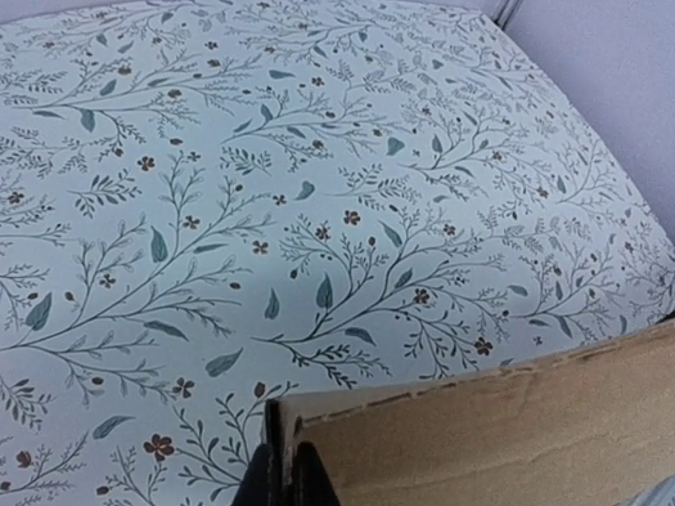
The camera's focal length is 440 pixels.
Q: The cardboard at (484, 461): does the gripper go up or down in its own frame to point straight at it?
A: down
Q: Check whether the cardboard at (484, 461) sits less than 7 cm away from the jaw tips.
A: no
